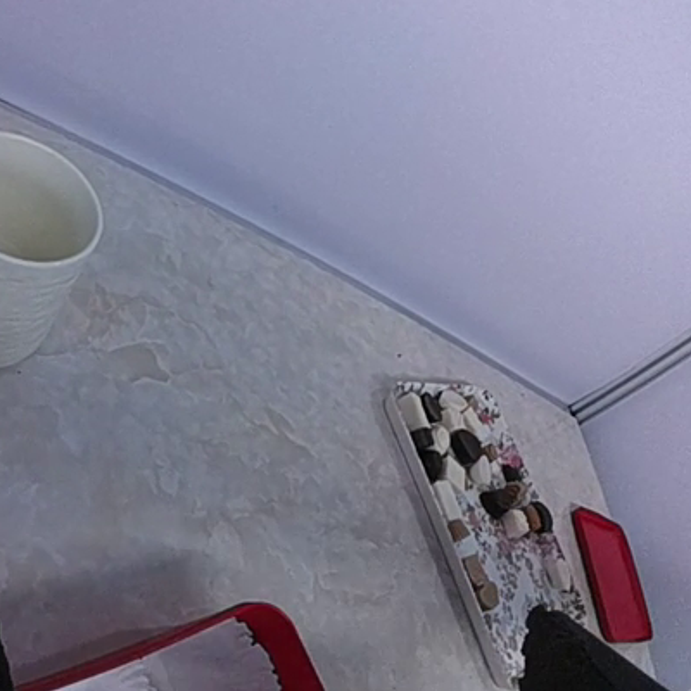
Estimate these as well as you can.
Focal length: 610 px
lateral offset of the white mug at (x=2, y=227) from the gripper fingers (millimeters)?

Probably 144 millimeters to the left.

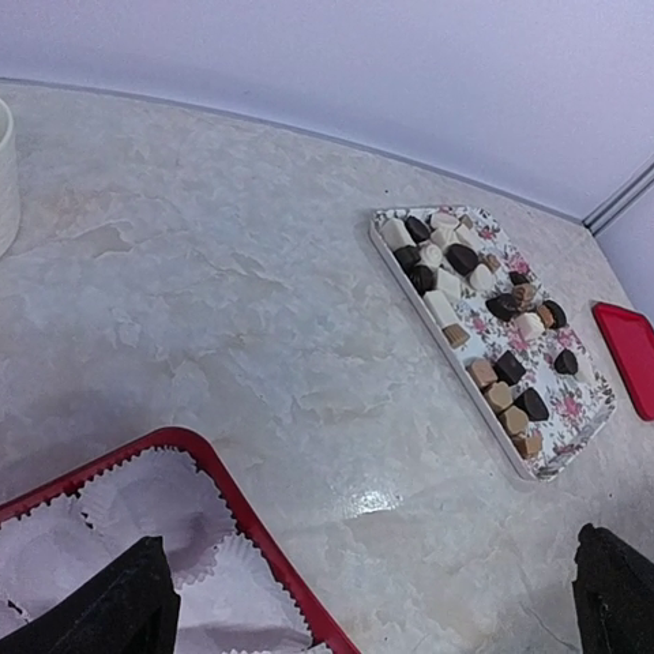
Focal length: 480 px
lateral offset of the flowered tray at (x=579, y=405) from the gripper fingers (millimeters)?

Probably 229 millimeters to the right.

